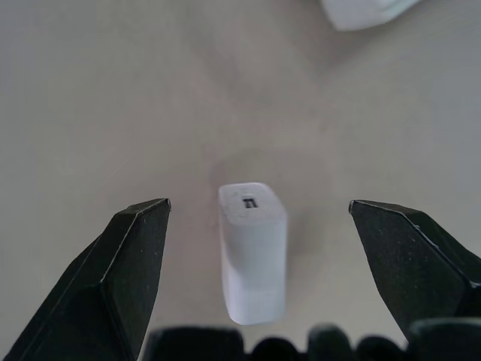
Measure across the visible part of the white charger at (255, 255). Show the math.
Actual size ~ 5.8 cm
Endpoints: (252, 183), (258, 323)
Apparent size = sqrt((258 - 252)**2 + (323 - 183)**2) = 140 px
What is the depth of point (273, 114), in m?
0.13
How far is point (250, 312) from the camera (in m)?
0.12
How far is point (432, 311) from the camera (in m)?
0.07
